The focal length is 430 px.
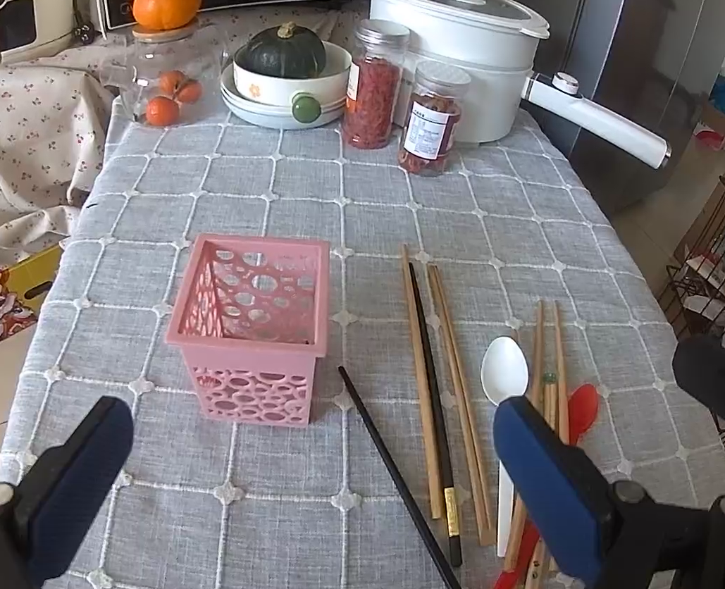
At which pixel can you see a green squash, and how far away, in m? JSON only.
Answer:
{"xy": [289, 69], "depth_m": 0.450}

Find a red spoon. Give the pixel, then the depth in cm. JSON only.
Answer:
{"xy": [581, 407], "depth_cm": 29.9}

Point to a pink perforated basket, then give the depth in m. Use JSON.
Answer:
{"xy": [261, 323], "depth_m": 0.291}

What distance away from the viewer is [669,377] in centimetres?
33.1

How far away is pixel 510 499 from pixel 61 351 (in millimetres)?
338

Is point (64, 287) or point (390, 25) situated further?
point (390, 25)

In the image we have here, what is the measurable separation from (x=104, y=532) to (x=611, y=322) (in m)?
0.444

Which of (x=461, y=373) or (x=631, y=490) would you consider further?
(x=461, y=373)

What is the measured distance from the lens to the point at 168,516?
217 millimetres

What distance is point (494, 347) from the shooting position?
0.319 meters

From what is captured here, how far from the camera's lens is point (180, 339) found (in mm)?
190

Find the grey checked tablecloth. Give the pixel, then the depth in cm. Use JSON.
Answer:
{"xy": [261, 541], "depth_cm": 21.9}

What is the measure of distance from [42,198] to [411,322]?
0.586 meters

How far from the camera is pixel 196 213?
1.257 feet

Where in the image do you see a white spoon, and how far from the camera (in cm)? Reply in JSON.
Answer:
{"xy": [504, 372], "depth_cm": 30.9}

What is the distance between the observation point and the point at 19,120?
1.363 feet

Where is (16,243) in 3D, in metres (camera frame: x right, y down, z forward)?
(-0.536, -0.076, 0.515)

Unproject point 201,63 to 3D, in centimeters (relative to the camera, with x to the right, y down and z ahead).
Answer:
(-21.6, -32.0, 50.7)

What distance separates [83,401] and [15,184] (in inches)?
17.72

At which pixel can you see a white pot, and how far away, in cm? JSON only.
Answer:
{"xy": [461, 62], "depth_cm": 42.2}

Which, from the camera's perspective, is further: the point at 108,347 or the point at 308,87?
the point at 308,87

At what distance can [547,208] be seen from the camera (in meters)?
0.466

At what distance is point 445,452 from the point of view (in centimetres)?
26.8
